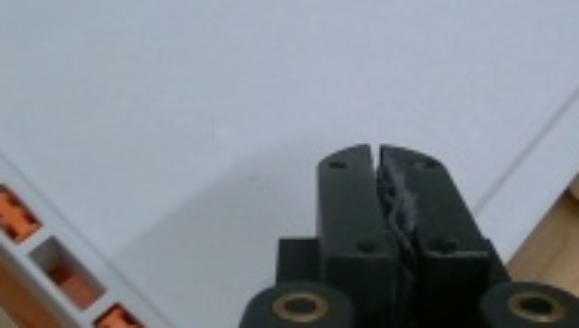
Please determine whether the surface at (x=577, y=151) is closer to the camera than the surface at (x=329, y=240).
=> Nope.
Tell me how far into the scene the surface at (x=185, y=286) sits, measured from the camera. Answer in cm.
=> 10.4 cm.
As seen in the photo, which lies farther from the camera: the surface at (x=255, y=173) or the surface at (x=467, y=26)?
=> The surface at (x=467, y=26).
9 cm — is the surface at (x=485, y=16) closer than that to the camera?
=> Nope.
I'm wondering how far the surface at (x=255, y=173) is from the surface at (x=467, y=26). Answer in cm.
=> 5.8 cm.
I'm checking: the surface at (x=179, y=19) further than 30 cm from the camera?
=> Nope.
